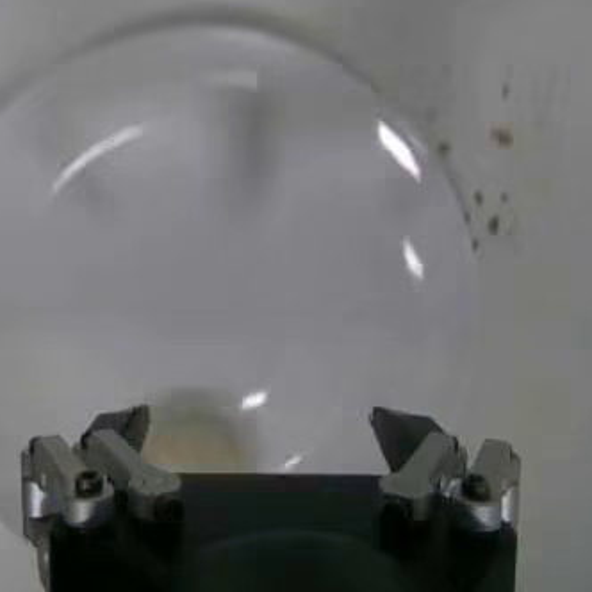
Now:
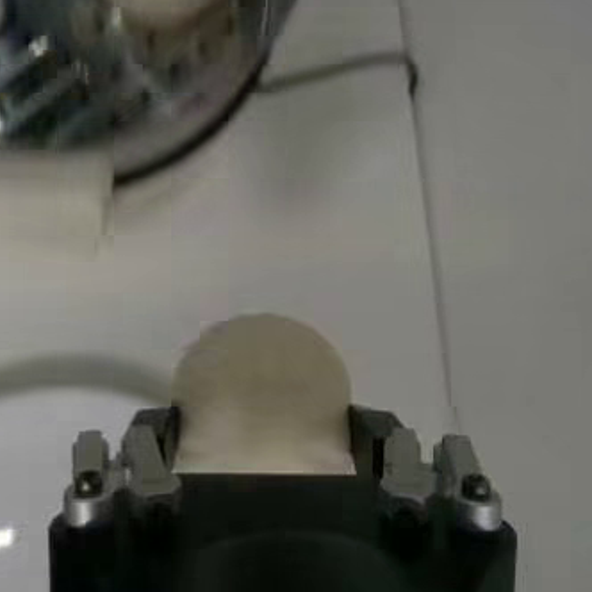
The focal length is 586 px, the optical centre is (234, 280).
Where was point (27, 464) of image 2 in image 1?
[184, 166]
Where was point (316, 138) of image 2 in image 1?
out of view
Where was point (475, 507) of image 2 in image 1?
on the gripper
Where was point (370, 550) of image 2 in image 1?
on the gripper
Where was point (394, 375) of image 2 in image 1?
out of view
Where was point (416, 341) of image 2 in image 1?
out of view
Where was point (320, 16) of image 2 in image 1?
out of view
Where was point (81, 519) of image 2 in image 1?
on the gripper
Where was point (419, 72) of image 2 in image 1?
out of view
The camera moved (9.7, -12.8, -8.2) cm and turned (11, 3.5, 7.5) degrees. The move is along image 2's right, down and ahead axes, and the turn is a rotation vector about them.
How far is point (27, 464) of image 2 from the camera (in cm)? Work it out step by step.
Match in image 1: (184, 166)
Lens distortion: small
Without the rotation = (184, 166) rotated by (-11, -3.5, -7.5) degrees = (142, 289)
Disparity in y = 289 - 464 = -175 px
Pixels from centre = 289 - 280 = 9 px
Depth = (focal length * move down - pixels from centre * move ahead) / disparity = (586 * (-12.8) - 9 * (-8.2)) / (-175) = (-7500.8 - (-73.8)) / (-175) = -7427 / (-175) = 42.4 cm
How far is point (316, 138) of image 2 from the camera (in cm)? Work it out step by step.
Match in image 1: out of view, so can't triangulate
Depth by eye ~ 51.5 cm
